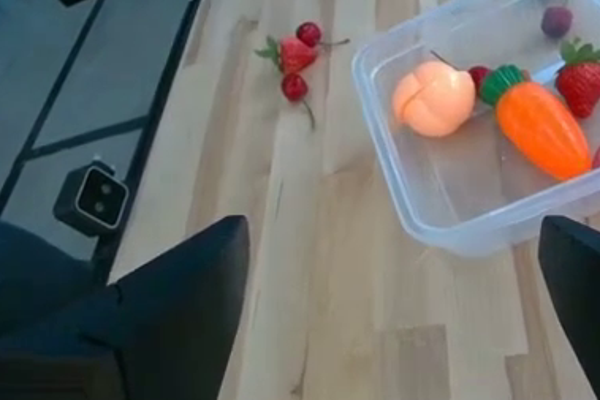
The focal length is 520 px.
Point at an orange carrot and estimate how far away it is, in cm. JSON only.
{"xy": [543, 130], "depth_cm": 30.1}
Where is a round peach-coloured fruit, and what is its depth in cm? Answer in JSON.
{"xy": [434, 100], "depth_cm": 33.6}
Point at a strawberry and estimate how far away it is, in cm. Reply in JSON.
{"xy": [583, 79], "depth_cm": 31.7}
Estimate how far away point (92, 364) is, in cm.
5.3
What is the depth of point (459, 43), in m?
0.363
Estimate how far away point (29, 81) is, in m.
2.777
